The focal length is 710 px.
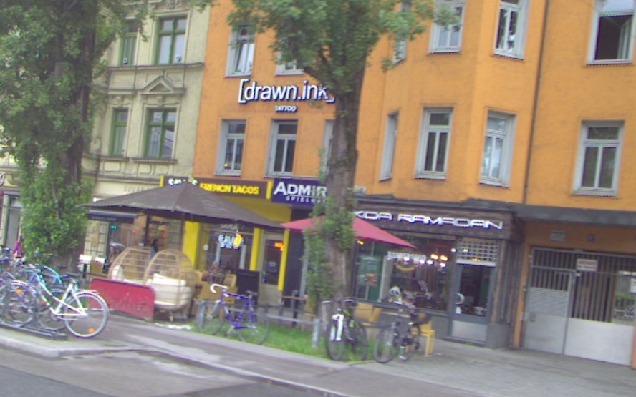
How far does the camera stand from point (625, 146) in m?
18.7

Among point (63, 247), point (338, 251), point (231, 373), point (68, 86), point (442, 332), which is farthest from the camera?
point (442, 332)

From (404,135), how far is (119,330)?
33.8 feet

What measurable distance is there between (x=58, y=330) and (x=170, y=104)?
16379mm

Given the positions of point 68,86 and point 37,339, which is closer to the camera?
point 37,339

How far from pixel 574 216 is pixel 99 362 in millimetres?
12555

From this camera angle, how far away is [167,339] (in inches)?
470

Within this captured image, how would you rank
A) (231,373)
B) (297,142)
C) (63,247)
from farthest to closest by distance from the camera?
(297,142) > (63,247) > (231,373)

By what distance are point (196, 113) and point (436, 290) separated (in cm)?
1066

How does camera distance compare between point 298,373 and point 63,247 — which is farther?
point 63,247

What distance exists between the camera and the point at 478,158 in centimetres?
1911

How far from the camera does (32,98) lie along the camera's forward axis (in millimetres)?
15851

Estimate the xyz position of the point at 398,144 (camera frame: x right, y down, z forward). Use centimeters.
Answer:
(222, -143, 2026)

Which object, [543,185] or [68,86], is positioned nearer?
[68,86]

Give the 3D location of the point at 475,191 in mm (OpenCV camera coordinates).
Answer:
(4110, -156, 19053)

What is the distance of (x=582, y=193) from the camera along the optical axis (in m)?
19.1

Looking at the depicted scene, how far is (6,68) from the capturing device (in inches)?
626

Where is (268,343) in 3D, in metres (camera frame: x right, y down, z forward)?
(-0.91, 2.58, 12.79)

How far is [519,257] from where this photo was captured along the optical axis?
63.7 ft

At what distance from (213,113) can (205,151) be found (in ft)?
4.28

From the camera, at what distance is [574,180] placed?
63.0 feet

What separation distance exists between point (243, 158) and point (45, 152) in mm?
7965

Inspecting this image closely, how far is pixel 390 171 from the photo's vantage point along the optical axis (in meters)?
21.1
